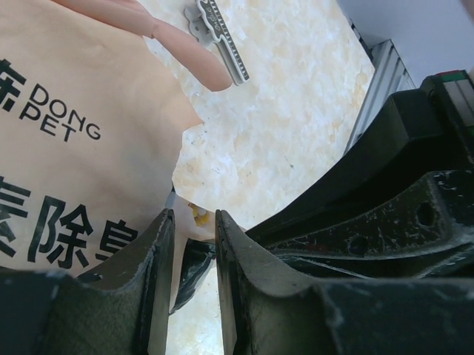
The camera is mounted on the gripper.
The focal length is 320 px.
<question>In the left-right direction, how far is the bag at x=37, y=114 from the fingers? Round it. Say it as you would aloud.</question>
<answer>Left: two inches</answer>
